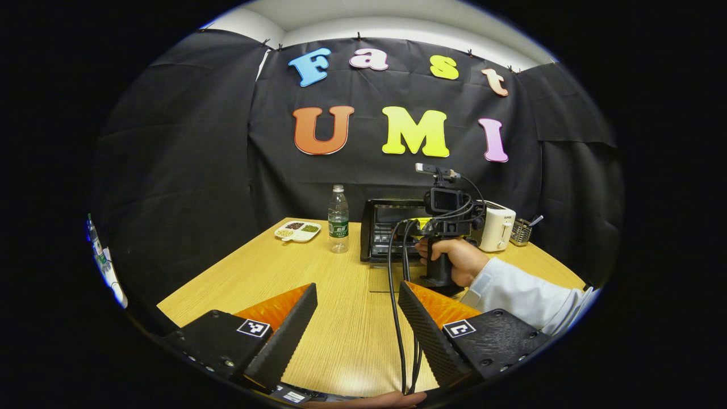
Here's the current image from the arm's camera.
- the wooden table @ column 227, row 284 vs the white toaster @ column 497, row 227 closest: The wooden table.
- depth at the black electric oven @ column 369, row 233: 44 cm.
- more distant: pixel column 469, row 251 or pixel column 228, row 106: Pixel column 228, row 106.
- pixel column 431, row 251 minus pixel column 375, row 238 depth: -22 cm.
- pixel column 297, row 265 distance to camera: 44 cm.
